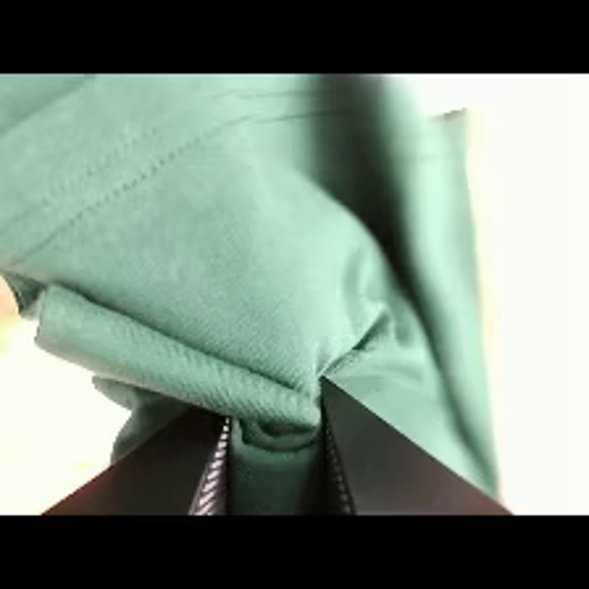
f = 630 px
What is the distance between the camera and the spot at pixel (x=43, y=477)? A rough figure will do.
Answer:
roughly 241 mm
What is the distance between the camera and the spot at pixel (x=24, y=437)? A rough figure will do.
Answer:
roughly 237 mm
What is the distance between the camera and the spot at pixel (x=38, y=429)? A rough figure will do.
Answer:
roughly 237 mm
